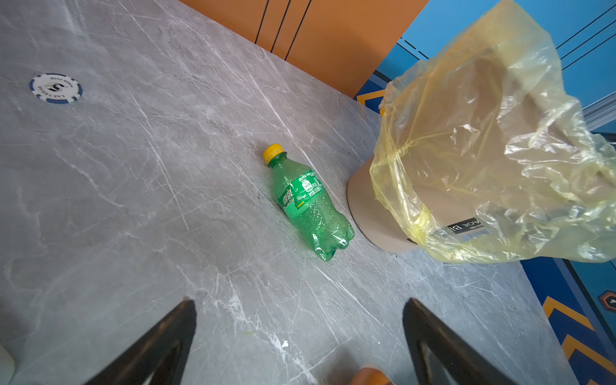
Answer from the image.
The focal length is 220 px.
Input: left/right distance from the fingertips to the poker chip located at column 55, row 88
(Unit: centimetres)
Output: It comes to 26.9 cm to the left.
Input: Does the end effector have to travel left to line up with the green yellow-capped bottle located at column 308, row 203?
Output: no
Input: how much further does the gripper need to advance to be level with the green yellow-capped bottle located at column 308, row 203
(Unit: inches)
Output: That'd be 6.7 in.
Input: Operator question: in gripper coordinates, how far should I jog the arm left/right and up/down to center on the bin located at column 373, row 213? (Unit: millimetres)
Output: It's 115 mm to the right and 90 mm down.
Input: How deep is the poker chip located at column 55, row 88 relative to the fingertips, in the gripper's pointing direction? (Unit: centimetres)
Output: 20.3 cm forward.
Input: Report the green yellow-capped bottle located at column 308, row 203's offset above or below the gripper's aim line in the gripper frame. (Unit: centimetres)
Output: Go 4.6 cm down.
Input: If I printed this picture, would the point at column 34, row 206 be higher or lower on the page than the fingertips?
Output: The point at column 34, row 206 is higher in the picture.
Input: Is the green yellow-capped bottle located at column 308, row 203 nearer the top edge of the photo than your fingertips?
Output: Yes.
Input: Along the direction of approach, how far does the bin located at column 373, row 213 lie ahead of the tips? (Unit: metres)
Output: 0.215 m ahead.
